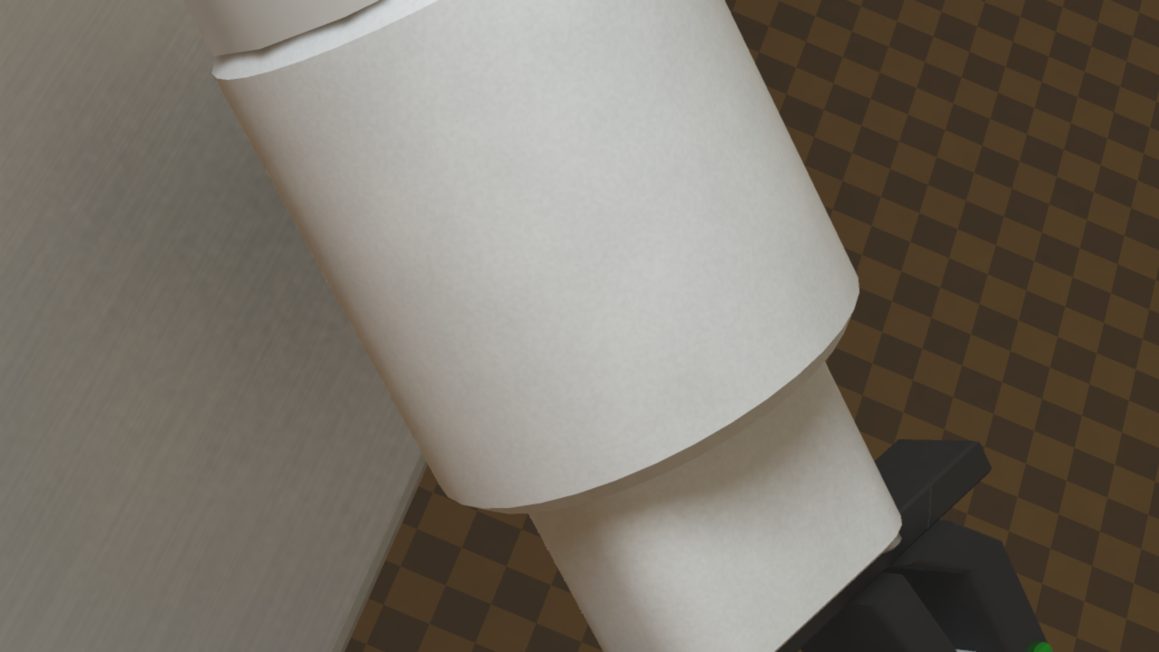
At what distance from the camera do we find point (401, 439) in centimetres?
71.2

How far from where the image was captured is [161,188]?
0.743m

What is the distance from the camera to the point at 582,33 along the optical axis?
1.094 feet

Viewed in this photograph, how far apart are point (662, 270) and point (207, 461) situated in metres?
0.370

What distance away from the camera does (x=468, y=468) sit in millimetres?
360

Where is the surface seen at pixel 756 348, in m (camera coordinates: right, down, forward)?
(0.024, 0.003, 0.349)

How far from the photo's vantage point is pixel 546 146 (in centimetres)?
33.4

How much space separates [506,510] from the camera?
0.362m

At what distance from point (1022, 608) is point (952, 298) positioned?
4.927 feet

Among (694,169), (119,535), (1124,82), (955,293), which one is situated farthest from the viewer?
(1124,82)

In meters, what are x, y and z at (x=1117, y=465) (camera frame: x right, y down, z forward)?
(0.380, 0.098, 1.838)

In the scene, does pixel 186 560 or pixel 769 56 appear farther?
pixel 769 56

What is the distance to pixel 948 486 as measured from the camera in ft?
1.322

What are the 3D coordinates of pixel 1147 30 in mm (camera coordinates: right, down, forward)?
(463, -241, 2121)

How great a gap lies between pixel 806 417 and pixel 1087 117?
171.3cm

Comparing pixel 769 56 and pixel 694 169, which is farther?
pixel 769 56

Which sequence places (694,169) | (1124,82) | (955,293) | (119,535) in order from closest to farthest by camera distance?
(694,169)
(119,535)
(955,293)
(1124,82)

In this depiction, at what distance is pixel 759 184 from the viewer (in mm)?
351

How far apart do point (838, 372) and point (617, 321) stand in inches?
58.78

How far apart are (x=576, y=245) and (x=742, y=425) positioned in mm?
35

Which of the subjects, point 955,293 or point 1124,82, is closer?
point 955,293

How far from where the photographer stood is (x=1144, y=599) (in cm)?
177.3

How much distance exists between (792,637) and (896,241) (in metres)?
1.546
